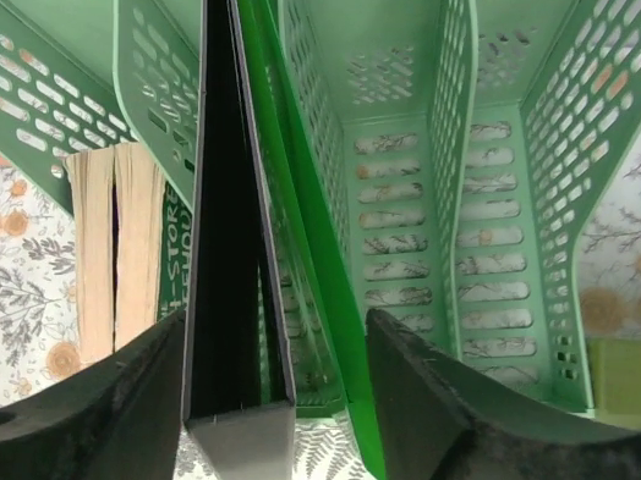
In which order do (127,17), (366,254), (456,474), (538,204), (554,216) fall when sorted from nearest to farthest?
(456,474), (127,17), (554,216), (538,204), (366,254)

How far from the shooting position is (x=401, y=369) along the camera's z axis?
10.7cm

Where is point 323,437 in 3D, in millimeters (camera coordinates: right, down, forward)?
(2, 176, 466)

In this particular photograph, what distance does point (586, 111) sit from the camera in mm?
327

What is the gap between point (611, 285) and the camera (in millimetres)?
453

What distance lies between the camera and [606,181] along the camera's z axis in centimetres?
30.6

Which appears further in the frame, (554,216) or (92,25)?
(554,216)

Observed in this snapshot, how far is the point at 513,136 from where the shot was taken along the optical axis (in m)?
0.480

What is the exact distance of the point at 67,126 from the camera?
330 millimetres

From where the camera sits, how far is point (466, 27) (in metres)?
0.240

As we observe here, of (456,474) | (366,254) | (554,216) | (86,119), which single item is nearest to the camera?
(456,474)

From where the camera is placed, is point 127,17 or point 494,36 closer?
point 127,17

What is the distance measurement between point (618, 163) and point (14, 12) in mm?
338

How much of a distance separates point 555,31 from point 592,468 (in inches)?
14.68

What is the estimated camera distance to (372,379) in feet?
0.459

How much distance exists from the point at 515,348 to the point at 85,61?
39.9cm

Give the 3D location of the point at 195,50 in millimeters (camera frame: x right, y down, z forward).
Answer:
(-81, -122, 338)

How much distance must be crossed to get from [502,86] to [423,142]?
8.2 cm

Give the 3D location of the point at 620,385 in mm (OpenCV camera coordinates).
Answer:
(176, 86, 320)

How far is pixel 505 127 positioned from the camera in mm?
482

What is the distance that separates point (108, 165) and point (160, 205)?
4.5cm

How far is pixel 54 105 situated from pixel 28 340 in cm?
31.1
